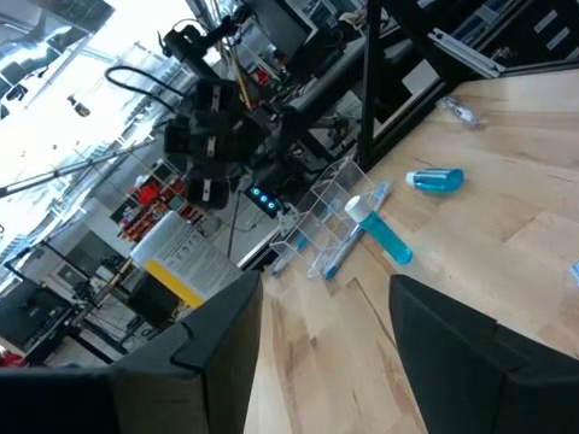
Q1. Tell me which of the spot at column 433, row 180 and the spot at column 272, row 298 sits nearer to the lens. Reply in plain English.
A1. Closer: the spot at column 433, row 180

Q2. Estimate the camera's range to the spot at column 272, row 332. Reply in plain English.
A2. 421 mm from the camera.

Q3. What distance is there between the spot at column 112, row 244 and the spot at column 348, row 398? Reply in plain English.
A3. 4017 mm or so.

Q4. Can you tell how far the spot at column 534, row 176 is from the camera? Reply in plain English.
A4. About 292 mm from the camera.

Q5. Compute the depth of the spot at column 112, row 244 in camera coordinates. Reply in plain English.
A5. 3872 mm.

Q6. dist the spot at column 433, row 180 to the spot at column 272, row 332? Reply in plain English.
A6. They're about 230 mm apart.

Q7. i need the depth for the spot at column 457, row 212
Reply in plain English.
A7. Estimated at 329 mm.

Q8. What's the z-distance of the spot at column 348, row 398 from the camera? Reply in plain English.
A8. Roughly 284 mm from the viewpoint.

